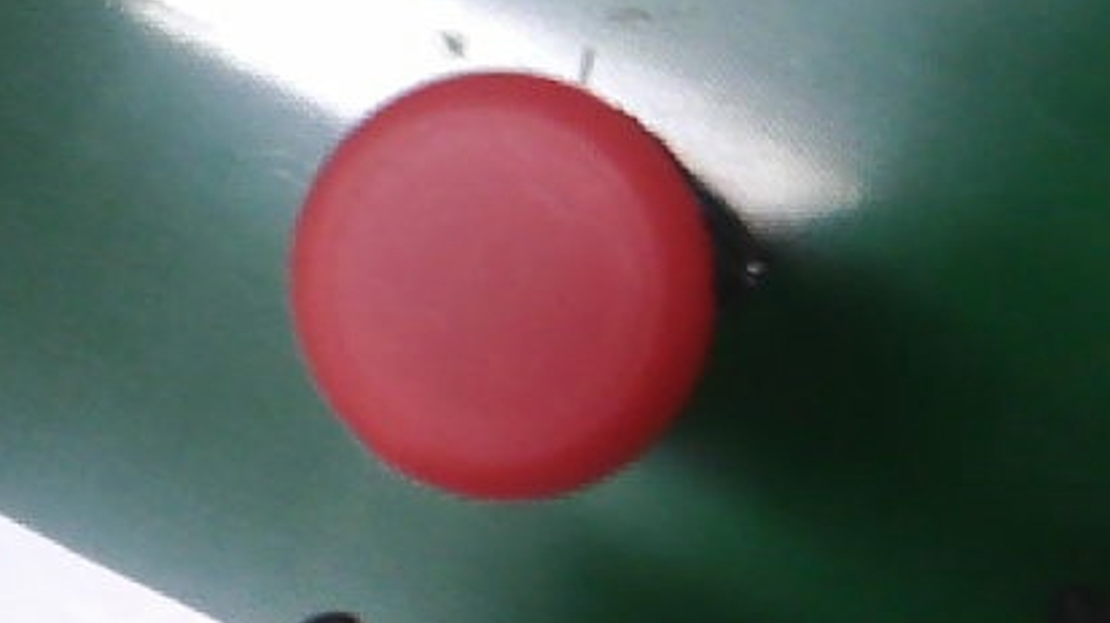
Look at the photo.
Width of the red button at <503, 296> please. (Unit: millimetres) 33 millimetres
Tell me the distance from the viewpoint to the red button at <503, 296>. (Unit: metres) 0.101 metres
